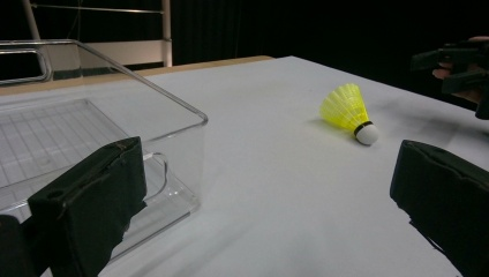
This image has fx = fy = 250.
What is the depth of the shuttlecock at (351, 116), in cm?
33.1
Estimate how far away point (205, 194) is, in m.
0.22
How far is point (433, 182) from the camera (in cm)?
7.3
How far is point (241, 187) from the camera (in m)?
0.23
